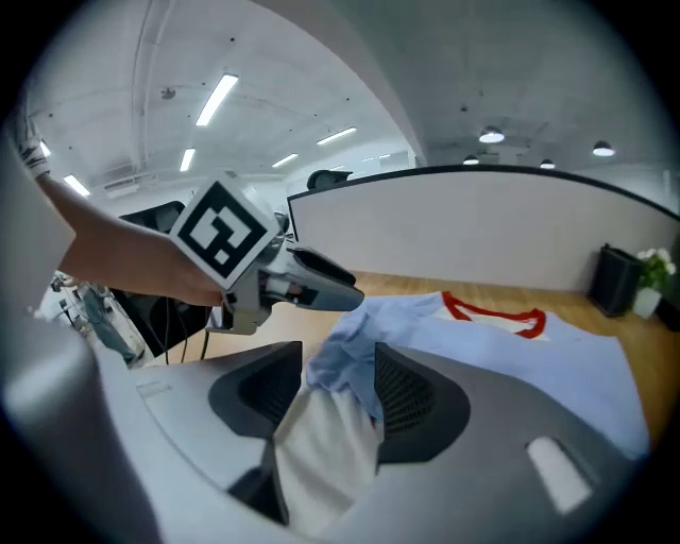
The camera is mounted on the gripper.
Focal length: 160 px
The distance between the camera and the spot at x=337, y=224 comes out to 0.44m.
The spot at x=321, y=218 has a depth from the camera of 0.46m.
In this image, the depth of the spot at x=296, y=151 is roughly 4.79m.
Looking through the camera, the bunched blue sleeve at x=345, y=355 is about 0.18m away.
The depth of the spot at x=248, y=141 is 3.67m.
As the crow flies, the spot at x=321, y=218 to the bunched blue sleeve at x=345, y=355 is 0.37m.
From the viewpoint, the spot at x=379, y=129 is farther than the spot at x=316, y=274 by approximately 3.49m.
